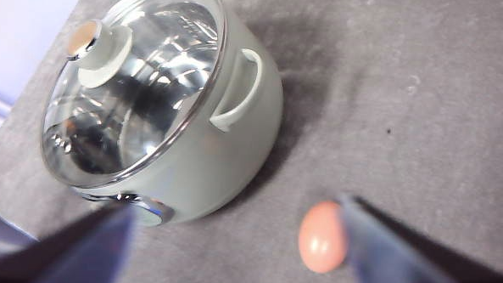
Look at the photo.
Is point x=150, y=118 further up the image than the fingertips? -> Yes.
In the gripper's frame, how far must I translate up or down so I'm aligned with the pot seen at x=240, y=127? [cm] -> 5.3 centimetres down.
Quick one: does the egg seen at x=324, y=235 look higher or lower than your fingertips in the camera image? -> Lower.
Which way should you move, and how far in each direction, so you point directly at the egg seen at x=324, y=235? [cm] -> 7.1 centimetres right; 12.4 centimetres down.
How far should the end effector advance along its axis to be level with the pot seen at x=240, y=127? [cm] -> 20.5 centimetres.
